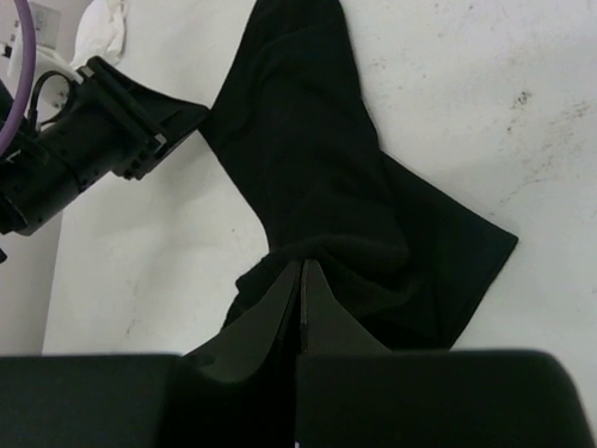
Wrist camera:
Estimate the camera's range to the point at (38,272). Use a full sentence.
The camera's distance to the point at (38,272) comes out to 79.7 centimeters.
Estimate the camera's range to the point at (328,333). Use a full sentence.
The camera's distance to the point at (328,333) comes out to 8.8 centimeters.
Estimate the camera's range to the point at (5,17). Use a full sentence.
The camera's distance to the point at (5,17) comes out to 78.5 centimeters.
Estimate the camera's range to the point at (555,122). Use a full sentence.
The camera's distance to the point at (555,122) comes out to 24.0 centimeters.
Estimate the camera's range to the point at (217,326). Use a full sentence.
The camera's distance to the point at (217,326) comes out to 42.3 centimeters.
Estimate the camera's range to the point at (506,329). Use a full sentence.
The camera's distance to the point at (506,329) comes out to 24.4 centimeters.
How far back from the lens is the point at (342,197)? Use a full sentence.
From the viewpoint of this photo, the point at (342,197) is 31.0 centimeters away.
